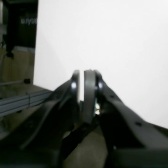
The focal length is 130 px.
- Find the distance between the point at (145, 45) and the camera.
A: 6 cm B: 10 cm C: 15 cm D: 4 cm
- C
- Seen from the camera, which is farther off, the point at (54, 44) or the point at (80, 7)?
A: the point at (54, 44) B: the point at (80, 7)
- A
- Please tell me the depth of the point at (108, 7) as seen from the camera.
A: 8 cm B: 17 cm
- B
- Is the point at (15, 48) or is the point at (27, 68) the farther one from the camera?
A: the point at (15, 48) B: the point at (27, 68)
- B
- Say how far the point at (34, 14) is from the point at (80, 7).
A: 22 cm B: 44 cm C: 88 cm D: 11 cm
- C
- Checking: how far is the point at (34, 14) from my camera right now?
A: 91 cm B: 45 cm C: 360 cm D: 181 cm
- A
